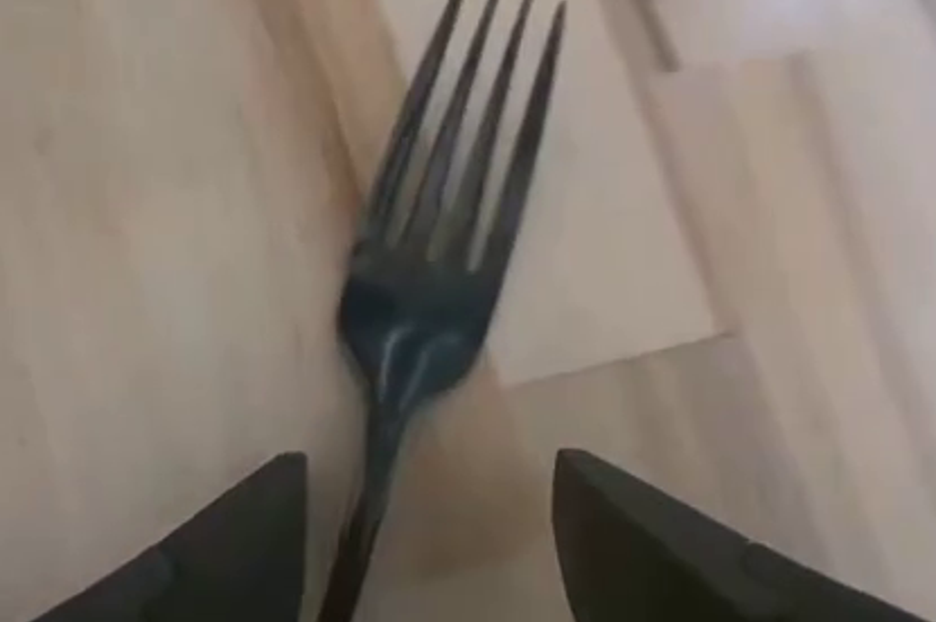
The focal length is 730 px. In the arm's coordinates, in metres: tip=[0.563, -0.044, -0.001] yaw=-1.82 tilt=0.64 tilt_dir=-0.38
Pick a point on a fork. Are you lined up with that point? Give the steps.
Fork: pixel (420, 332)
Going straight down, the gripper lands at: (441, 480)
Offset right in the picture ≈ -0.003 m
Offset up in the picture ≈ 0.021 m
Picture right, in the arm's axes = (cos(yaw), sin(yaw)) = (cos(-1.82), sin(-1.82)) = (-0.247, -0.969)
Picture up, in the arm's axes = (-sin(yaw), cos(yaw)) = (0.969, -0.247)
Move = offset right * picture right + offset up * picture up = -0.003 * (-0.247, -0.969) + 0.021 * (0.969, -0.247) = (0.021, -0.002) m
New position = tip + move = (0.563, -0.044) + (0.021, -0.002) = (0.584, -0.046) m
Distance to move = sqrt(0.021^2 + (-0.002)^2) = 0.021 m
Lined up (within 0.02 m)? 0.021 >= 0.02, so no
